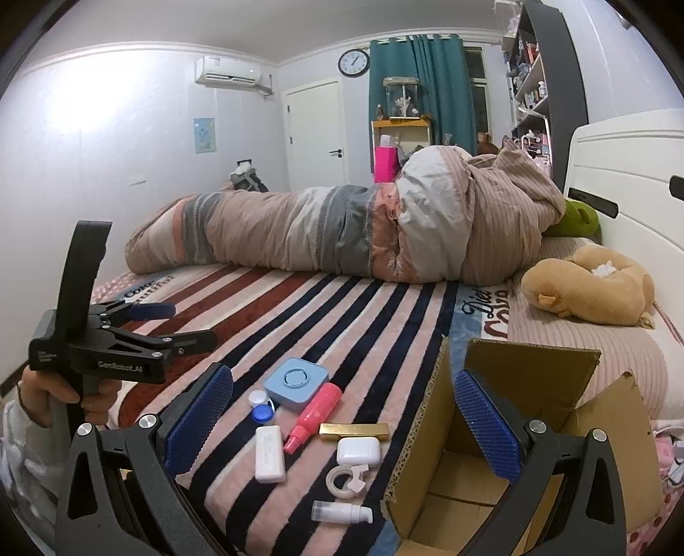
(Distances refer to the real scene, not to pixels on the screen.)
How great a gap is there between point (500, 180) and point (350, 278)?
0.488m

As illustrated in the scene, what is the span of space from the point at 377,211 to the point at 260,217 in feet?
1.126

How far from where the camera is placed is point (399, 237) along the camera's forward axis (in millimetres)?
642

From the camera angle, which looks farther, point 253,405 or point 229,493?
point 253,405

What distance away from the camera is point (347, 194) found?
72.5 centimetres

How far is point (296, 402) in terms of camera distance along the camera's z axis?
1.102ft

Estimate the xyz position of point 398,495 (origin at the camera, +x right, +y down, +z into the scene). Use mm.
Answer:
(29, 104, 102)

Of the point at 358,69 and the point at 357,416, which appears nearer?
the point at 357,416

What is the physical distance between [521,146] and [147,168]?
124.76 inches

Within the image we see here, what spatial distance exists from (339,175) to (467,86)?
196.8cm

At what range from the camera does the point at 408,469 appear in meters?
0.116

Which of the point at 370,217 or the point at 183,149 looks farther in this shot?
the point at 183,149

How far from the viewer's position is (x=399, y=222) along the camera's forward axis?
1.966ft

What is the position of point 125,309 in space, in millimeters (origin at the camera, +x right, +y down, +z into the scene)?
(-221, 19, 200)

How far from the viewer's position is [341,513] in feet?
0.647

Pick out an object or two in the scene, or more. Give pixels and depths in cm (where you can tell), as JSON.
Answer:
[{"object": "white earbud case", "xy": [358, 451], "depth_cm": 27.0}, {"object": "small clear pump bottle", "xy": [341, 511]}, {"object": "open cardboard box", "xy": [530, 377], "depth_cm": 17.9}, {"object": "gold bar", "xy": [354, 431], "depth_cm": 29.9}, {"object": "tape ring", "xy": [345, 479]}]

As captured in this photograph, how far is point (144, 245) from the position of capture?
0.787 m

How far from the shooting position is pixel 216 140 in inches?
89.95
